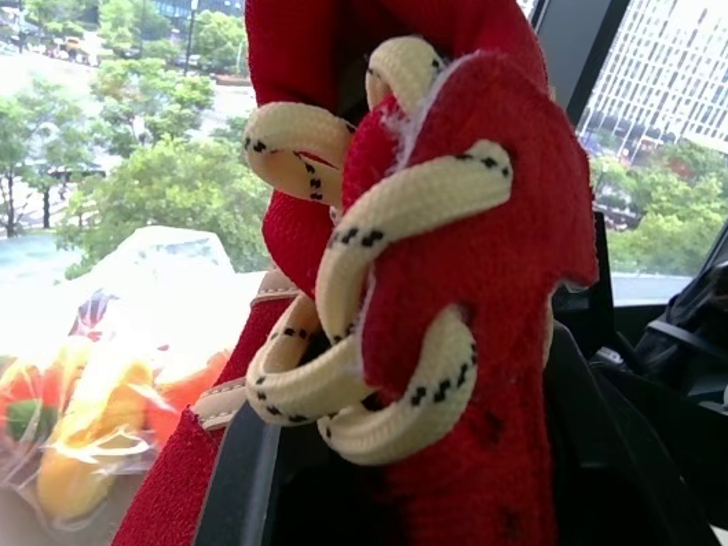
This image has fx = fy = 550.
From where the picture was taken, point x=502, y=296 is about 5.5 cm away.
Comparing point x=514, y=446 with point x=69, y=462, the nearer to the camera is point x=514, y=446.
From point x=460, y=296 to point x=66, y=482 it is 30.1 cm.
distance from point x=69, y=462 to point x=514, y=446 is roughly 29.6 cm
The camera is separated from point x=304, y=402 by 6.0 cm.
